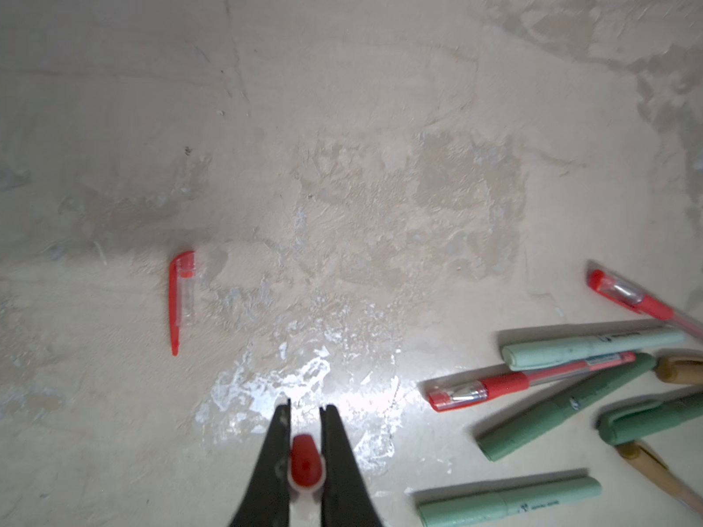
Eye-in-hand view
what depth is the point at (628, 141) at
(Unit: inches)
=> 8.6
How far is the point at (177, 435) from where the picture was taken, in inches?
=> 6.1
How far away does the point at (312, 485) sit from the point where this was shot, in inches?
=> 2.4
